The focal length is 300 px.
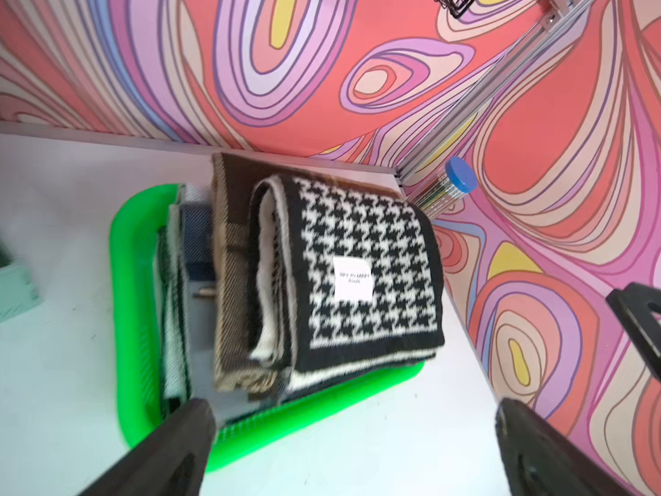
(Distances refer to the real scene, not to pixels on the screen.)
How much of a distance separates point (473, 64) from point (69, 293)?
736 millimetres

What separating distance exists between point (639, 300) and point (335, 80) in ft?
1.62

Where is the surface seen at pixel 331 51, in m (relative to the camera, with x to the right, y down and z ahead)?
(0.004, -0.290, 0.477)

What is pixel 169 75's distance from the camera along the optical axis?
430 millimetres

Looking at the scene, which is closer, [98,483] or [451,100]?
[98,483]

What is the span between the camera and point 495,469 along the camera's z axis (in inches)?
20.96

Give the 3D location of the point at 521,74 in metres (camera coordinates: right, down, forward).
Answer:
(0.394, -0.334, 0.594)

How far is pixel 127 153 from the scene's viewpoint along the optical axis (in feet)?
1.46

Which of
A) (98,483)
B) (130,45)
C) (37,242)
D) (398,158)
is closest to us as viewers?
(98,483)

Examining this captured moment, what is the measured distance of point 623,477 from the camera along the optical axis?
50.8 centimetres

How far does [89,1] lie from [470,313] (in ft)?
2.69

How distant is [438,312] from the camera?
0.34 m

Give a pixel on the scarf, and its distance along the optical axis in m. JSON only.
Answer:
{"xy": [354, 269], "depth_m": 0.312}

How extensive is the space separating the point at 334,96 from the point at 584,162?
1.541ft

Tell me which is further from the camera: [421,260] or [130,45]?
[130,45]

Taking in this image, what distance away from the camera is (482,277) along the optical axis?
695 mm

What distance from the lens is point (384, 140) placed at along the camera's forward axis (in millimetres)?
720

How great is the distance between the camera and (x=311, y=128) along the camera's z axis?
0.60 metres
